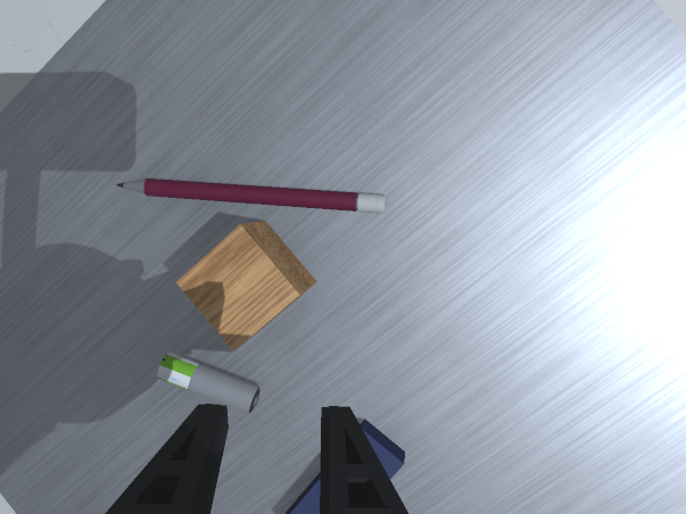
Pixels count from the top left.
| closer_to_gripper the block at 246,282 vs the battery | block |
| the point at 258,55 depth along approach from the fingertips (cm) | 19 |
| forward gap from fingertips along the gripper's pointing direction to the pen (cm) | 16 |
